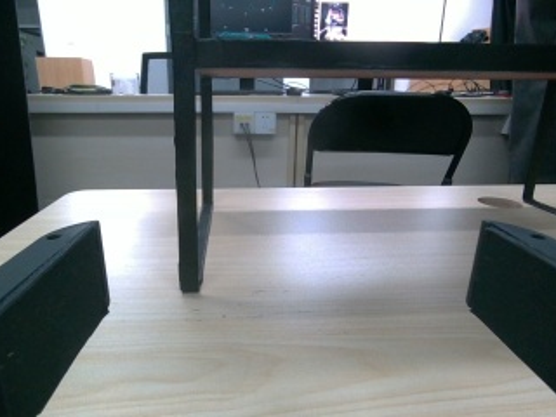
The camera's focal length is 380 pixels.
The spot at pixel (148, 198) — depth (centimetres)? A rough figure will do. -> 48 centimetres
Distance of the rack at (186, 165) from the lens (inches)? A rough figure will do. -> 10 inches
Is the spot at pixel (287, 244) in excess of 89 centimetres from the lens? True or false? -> false
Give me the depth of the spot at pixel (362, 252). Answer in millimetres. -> 345 millimetres
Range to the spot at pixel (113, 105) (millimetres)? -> 1404 millimetres
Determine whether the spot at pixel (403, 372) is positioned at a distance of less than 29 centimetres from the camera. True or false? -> true
